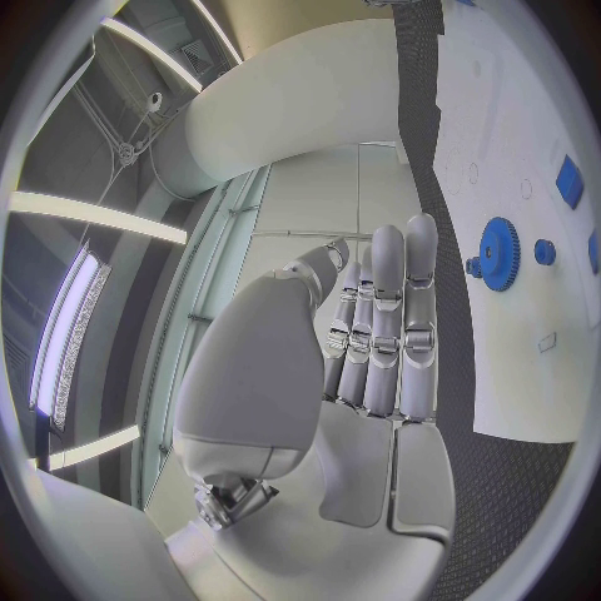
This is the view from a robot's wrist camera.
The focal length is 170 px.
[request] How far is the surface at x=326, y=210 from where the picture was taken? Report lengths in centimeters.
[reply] approximately 126.0 cm
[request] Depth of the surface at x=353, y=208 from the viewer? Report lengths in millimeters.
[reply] approximately 1186 mm
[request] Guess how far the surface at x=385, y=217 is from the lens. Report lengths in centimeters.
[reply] approximately 108.7 cm
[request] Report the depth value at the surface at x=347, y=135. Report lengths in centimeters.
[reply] approximately 85.8 cm
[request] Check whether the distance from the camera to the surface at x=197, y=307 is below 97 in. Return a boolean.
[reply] true
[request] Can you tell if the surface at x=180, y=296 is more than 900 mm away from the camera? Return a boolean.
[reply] true
